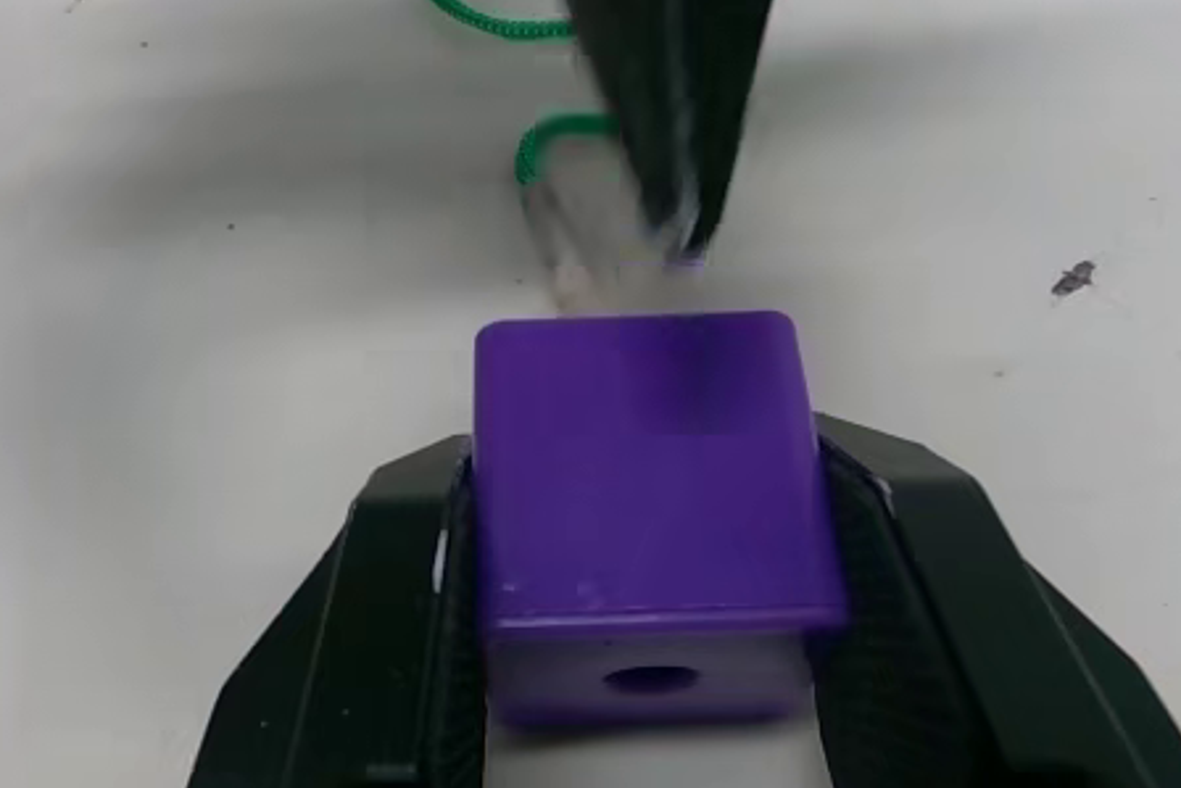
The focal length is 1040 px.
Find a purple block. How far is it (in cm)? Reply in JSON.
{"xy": [655, 538], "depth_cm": 7.9}
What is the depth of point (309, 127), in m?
0.148
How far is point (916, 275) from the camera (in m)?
0.129
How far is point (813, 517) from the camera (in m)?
0.080
